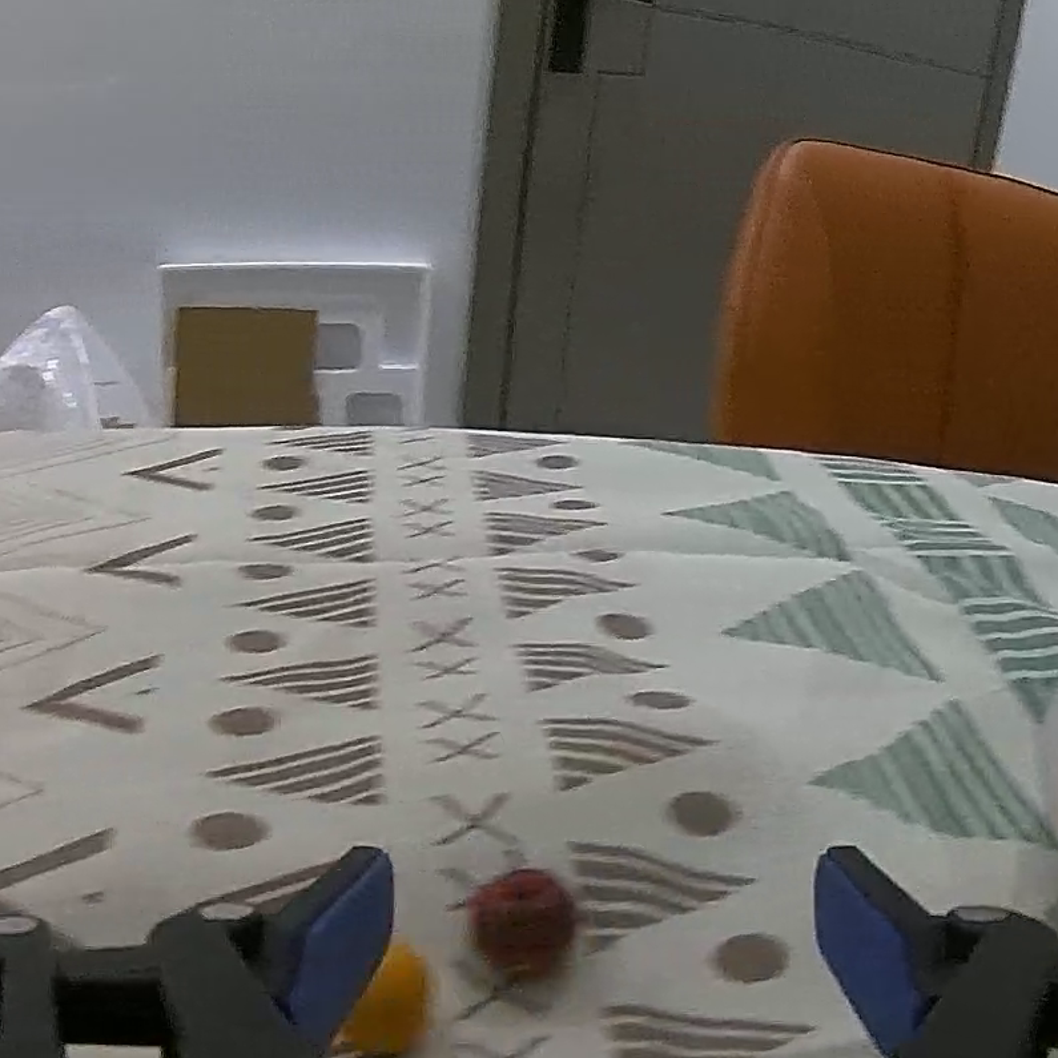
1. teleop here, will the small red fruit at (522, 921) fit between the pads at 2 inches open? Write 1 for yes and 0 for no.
1
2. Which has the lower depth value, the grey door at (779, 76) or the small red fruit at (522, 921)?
The small red fruit.
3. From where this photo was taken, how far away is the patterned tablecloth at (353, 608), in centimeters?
I'd estimate 34.4 centimeters.
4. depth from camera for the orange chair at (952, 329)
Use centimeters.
Maybe 77.4 centimeters.
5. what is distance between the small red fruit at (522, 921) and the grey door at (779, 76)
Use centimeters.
Straight line: 163.6 centimeters.
